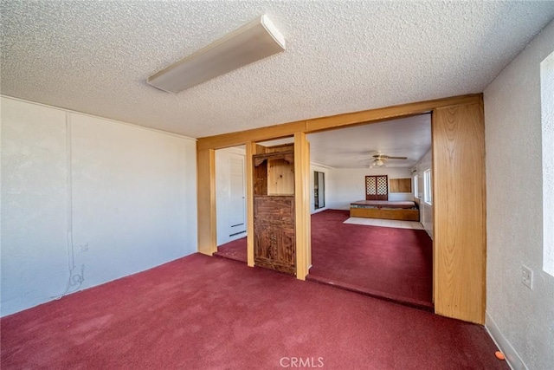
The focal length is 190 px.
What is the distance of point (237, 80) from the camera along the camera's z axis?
1671 mm

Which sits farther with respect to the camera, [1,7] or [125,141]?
[125,141]

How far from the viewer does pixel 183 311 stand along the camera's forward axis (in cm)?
205

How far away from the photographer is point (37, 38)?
46.3 inches

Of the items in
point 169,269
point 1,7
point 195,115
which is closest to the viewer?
point 1,7

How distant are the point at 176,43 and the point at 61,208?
2.48 metres

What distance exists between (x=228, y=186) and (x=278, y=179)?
1.60 m

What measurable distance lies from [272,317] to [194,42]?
2.38 metres

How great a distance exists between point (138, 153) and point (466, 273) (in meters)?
4.36

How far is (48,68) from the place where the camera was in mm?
1497

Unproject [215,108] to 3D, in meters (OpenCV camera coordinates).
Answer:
(-0.72, -0.90, 2.30)

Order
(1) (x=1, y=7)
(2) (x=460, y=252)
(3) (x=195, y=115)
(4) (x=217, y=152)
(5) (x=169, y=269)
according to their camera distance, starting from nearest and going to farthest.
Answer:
1. (1) (x=1, y=7)
2. (2) (x=460, y=252)
3. (3) (x=195, y=115)
4. (5) (x=169, y=269)
5. (4) (x=217, y=152)

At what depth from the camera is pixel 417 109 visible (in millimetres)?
2115

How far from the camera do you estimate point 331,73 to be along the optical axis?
1580mm

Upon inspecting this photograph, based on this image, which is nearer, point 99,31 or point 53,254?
point 99,31

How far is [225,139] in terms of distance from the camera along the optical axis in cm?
349

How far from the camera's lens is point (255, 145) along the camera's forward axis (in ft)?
11.0

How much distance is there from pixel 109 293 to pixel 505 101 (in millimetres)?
4374

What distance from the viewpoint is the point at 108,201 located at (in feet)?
8.82

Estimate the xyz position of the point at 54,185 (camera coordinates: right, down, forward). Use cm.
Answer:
(-259, 1, 226)

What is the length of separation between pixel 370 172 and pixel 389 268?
25.2ft

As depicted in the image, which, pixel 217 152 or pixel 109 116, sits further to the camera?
pixel 217 152

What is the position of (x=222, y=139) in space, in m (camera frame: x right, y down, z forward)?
(-0.98, -0.83, 3.52)
